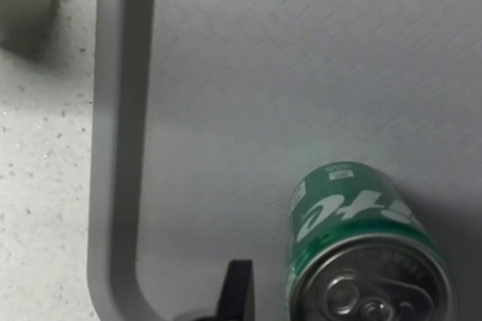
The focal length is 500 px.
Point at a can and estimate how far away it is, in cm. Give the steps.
Position in the image: (372, 302)
Opposite edges: (289, 269), (451, 275)
Apparent span = √((451 − 289)² + (275 − 269)²) = 162 px
True span ≈ 5.0 cm
Distance from the camera = focal length × true span / apparent span = 500 × 5.0 / 162 = 15.4 cm
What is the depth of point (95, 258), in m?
0.248
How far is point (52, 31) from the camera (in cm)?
23.1
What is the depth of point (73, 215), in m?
0.259
